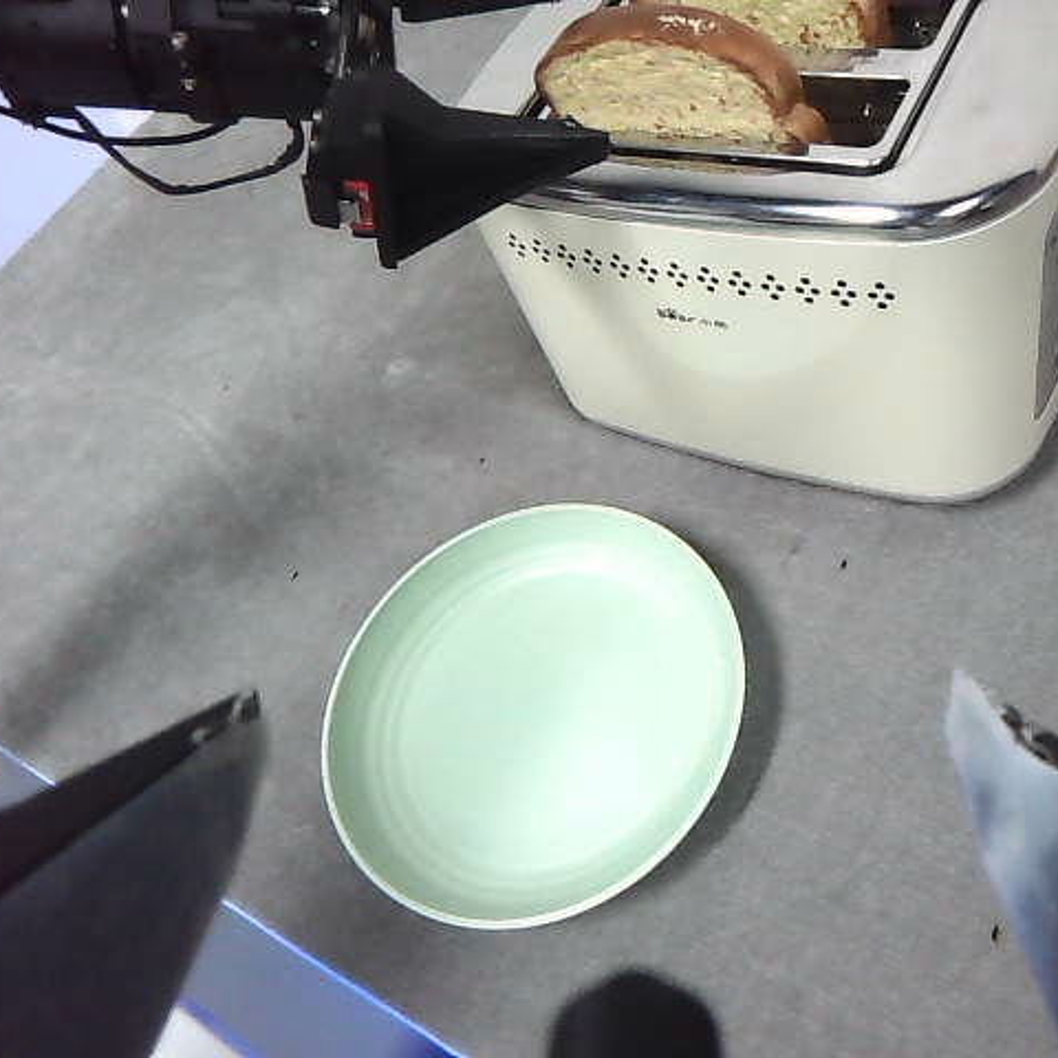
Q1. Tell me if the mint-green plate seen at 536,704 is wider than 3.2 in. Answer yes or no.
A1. Yes.

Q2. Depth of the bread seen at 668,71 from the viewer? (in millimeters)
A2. I'd estimate 349 mm.

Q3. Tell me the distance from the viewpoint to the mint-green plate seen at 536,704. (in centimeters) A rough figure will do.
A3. 46 cm, roughly.

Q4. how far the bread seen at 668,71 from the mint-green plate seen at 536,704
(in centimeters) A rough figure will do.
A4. Roughly 27 cm in a straight line.

